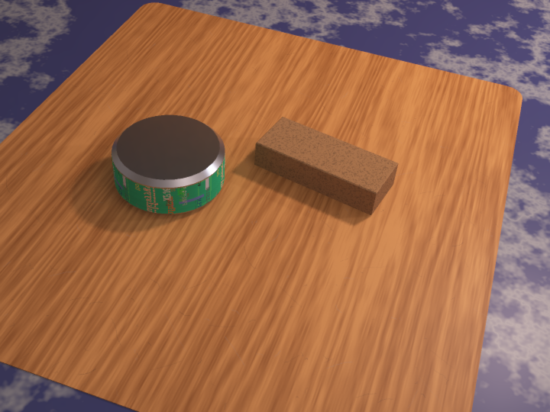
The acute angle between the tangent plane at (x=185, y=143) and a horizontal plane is 0°.
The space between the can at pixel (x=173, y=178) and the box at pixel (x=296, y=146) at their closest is 27 millimeters.
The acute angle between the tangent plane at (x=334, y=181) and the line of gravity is 0°.
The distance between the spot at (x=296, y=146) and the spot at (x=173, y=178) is 107 millimeters.
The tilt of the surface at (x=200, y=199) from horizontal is 90°.
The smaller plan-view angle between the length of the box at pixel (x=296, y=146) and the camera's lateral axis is 30°.
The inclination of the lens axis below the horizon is 44°.
